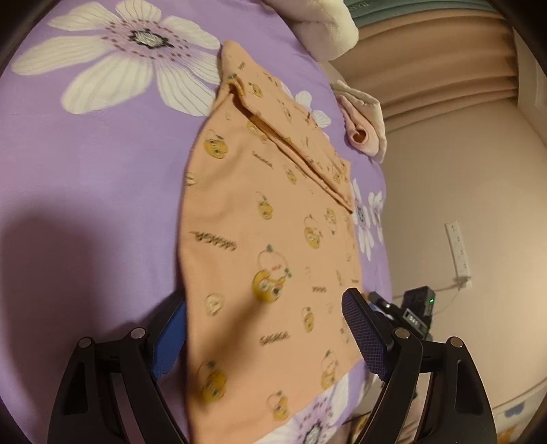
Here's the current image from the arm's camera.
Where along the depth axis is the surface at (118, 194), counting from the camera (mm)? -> 87 millimetres
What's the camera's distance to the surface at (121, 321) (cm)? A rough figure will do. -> 7 centimetres
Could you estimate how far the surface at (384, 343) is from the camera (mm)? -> 68 millimetres
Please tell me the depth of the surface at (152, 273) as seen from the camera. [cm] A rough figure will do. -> 9 centimetres
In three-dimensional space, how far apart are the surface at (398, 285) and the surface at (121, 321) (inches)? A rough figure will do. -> 52 inches
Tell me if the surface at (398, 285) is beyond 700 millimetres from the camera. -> Yes
